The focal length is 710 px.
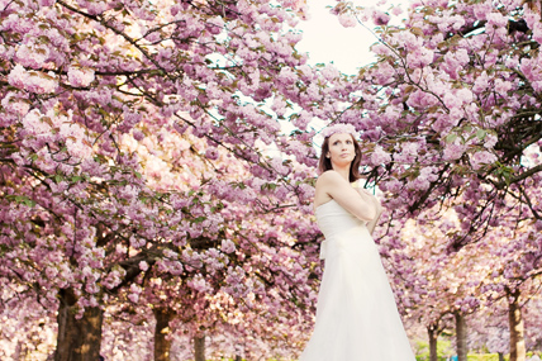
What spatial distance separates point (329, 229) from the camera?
5.22m

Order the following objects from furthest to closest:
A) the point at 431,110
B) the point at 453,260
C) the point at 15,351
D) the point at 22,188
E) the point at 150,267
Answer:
the point at 15,351
the point at 453,260
the point at 150,267
the point at 22,188
the point at 431,110

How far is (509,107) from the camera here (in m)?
6.35

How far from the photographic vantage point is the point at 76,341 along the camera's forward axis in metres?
16.6

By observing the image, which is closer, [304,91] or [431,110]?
[431,110]

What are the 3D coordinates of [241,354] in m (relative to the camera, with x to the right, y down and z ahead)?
(-1.46, 8.70, 36.04)

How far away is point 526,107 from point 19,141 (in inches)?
198

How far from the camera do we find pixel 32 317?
24.7m

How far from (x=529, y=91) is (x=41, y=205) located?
21.6ft

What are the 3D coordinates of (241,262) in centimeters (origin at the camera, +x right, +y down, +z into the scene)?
(-51, 146, 1274)

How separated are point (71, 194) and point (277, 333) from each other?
665 inches

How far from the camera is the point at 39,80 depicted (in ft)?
19.5

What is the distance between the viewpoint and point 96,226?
10.6 meters

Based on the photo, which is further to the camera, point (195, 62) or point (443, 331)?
point (443, 331)

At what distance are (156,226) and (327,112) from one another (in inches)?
102

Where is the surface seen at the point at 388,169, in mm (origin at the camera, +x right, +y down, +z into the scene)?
(1162, -113, 6996)

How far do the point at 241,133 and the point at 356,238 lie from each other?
99.6 inches

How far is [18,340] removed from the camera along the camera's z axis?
32873 millimetres

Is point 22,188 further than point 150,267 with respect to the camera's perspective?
No

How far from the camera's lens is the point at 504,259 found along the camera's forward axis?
15.8m

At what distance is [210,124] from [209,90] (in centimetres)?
54

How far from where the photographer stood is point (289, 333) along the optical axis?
78.4ft

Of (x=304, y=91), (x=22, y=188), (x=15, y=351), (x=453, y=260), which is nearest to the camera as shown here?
(x=304, y=91)
